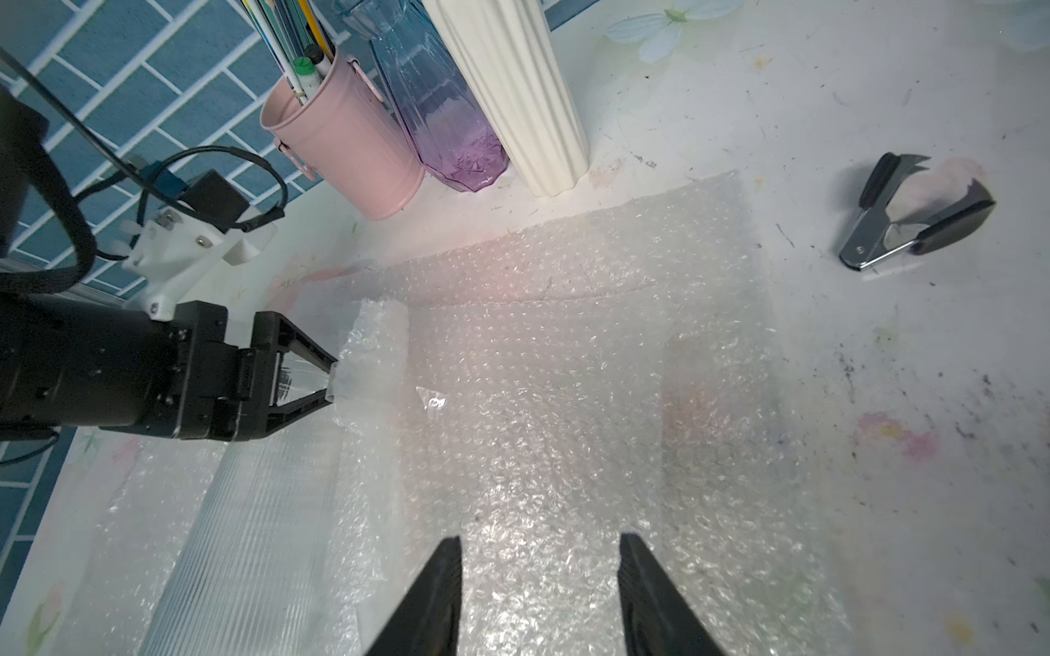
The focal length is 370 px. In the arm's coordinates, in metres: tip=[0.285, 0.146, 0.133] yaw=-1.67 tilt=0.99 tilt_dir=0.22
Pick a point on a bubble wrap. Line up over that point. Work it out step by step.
Bubble wrap: pixel (588, 331)
Spot straight below the gripper: (630, 541)
Error right in the image ≈ -0.015 m
Error up in the image ≈ 0.117 m
Image right, in the arm's axes = (cos(yaw), sin(yaw)) = (cos(-1.67), sin(-1.67)) = (-0.099, -0.995)
Image up, in the arm's axes = (-sin(yaw), cos(yaw)) = (0.995, -0.099)
Move = error right · image right + error up · image up = -0.015 · (-0.099, -0.995) + 0.117 · (0.995, -0.099) = (0.118, 0.003) m
Goal = tip + move = (0.285, 0.146) + (0.118, 0.003) = (0.403, 0.149) m
Length of the move = √(0.118² + 0.003²) = 0.118 m
Lined up to begin with (within 0.02 m)? 0.118 ≥ 0.02, so no
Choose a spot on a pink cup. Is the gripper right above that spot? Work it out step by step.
Pink cup: pixel (337, 135)
Spot straight below the gripper: (630, 541)
Error right in the image ≈ -0.205 m
Error up in the image ≈ 0.293 m
Image right, in the arm's axes = (cos(yaw), sin(yaw)) = (cos(-1.67), sin(-1.67)) = (-0.099, -0.995)
Image up, in the arm's axes = (-sin(yaw), cos(yaw)) = (0.995, -0.099)
Move = error right · image right + error up · image up = -0.205 · (-0.099, -0.995) + 0.293 · (0.995, -0.099) = (0.312, 0.175) m
Goal = tip + move = (0.285, 0.146) + (0.312, 0.175) = (0.597, 0.321) m
Length of the move = √(0.312² + 0.175²) = 0.358 m
Lined up (within 0.02 m)? 0.358 ≥ 0.02, so no
